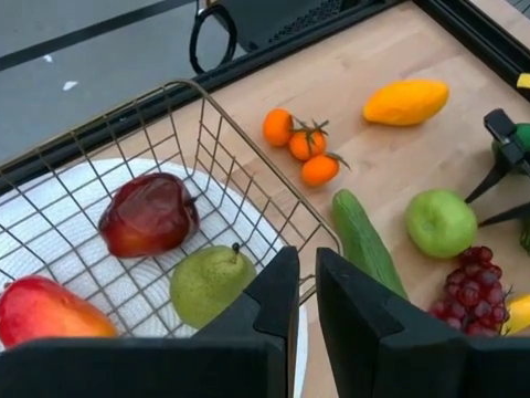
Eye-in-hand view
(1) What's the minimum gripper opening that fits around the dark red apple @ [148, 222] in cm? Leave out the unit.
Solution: 8.7
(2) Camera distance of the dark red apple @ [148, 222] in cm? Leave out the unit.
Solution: 31.7
